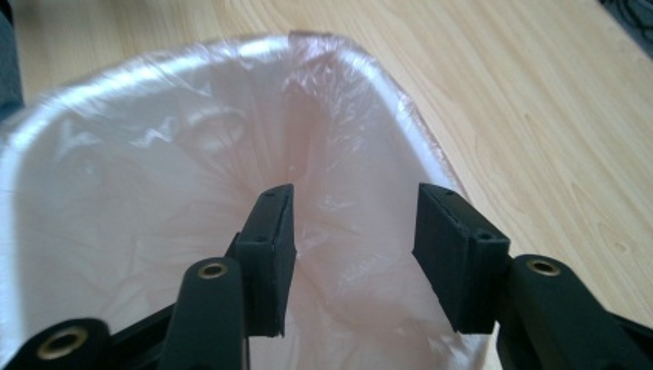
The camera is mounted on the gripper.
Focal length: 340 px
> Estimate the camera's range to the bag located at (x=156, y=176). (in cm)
About 12 cm from the camera.
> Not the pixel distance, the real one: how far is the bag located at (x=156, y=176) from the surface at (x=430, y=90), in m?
I'd say 0.27 m.
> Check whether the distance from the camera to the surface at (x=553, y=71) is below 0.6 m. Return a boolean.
True
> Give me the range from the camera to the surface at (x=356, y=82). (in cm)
Roughly 12 cm.
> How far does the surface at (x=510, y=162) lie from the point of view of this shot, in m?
Approximately 0.30 m.
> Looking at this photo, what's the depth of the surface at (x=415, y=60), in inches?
I'd say 13 in.
